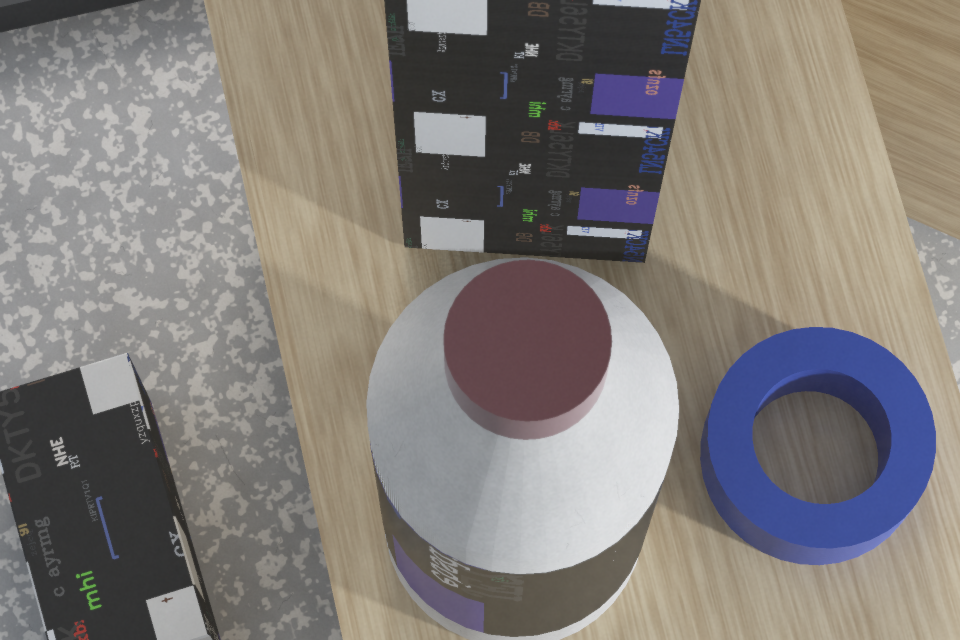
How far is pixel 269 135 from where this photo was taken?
595mm

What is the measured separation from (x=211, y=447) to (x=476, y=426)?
1.929ft

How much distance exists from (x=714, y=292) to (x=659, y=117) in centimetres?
9.6

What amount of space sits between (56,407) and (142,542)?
65 millimetres

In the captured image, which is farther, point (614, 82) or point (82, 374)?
point (82, 374)

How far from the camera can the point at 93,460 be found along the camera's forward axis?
0.938 m

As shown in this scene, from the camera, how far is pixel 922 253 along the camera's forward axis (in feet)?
3.424

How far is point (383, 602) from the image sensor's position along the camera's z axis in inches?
22.05

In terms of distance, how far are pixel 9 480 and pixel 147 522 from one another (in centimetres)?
5.7

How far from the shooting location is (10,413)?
94.3 cm

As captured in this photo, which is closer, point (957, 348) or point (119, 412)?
point (119, 412)

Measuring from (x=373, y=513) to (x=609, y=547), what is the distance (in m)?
0.104

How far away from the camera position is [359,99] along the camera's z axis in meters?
0.598

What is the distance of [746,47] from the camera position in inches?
23.70

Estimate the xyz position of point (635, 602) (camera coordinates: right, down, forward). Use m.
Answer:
(0.036, 0.066, 0.560)

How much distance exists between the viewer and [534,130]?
0.507 meters

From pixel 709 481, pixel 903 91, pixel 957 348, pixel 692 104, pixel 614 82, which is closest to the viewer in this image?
pixel 614 82

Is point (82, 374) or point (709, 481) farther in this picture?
point (82, 374)

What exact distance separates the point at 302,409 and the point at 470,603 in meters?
0.083

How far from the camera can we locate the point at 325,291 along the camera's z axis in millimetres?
583

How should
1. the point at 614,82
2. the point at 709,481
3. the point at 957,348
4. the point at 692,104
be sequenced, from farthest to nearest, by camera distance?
the point at 957,348
the point at 692,104
the point at 709,481
the point at 614,82

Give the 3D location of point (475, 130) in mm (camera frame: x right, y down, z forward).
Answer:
(-1, -40, 509)

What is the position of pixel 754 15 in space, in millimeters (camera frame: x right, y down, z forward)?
(69, -76, 605)
